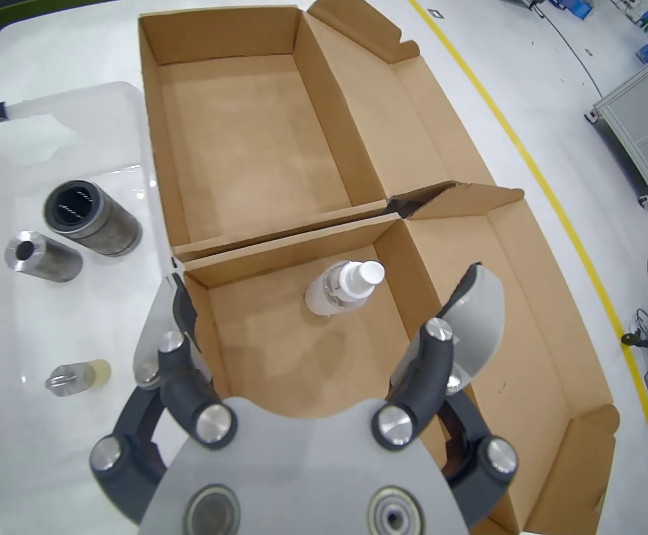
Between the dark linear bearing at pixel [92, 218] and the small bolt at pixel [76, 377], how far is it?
133 mm
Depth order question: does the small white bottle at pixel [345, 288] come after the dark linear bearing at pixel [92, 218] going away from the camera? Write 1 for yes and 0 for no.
0
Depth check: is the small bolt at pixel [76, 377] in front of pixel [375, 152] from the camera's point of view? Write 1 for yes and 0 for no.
1
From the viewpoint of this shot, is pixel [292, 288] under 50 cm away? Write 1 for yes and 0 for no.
1
